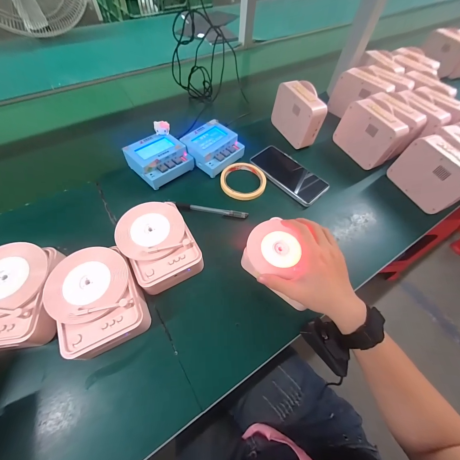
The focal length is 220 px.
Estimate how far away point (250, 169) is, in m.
0.447
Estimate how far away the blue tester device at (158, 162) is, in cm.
44.6
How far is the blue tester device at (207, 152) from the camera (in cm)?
47.6
